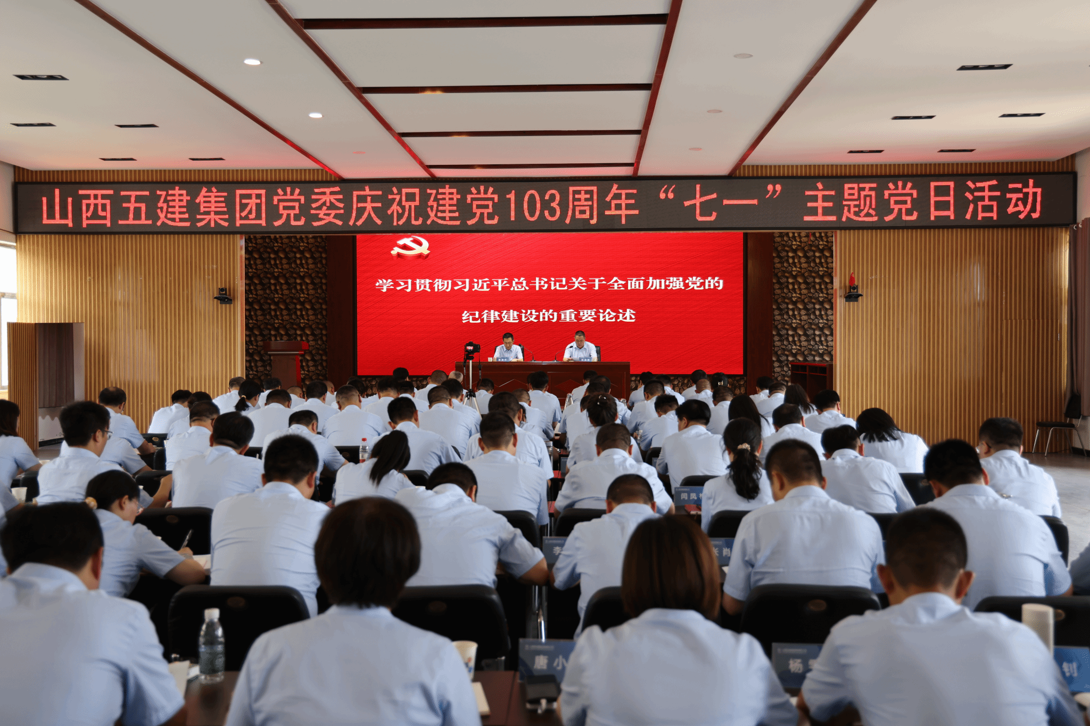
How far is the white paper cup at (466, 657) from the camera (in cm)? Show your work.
Edge pixels: (453, 641), (471, 679)
True span ≈ 10.7 cm
Span in pixels = √((471 - 453)² + (679 - 641)²) = 42 px
Focal length ≈ 850 px
Distance from the camera = focal length · true span / span in pixels = 850 · 10.7 / 42 = 216.5 cm
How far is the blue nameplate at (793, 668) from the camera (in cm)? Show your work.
Edge pixels: (771, 647), (822, 647)
True span ≈ 12.6 cm
Span in pixels = 822 - 771 = 51 px
Distance from the camera = focal length · true span / span in pixels = 850 · 12.6 / 51 = 210.0 cm
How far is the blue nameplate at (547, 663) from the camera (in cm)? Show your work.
Edge pixels: (518, 644), (575, 644)
True span ≈ 14.3 cm
Span in pixels = 575 - 518 = 57 px
Distance from the camera = focal length · true span / span in pixels = 850 · 14.3 / 57 = 213.2 cm
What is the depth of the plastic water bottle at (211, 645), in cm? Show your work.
Edge pixels: (210, 608), (212, 682)
True span ≈ 19.2 cm
Span in pixels = √((212 - 210)² + (682 - 608)²) = 74 px
Distance from the camera = focal length · true span / span in pixels = 850 · 19.2 / 74 = 220.5 cm
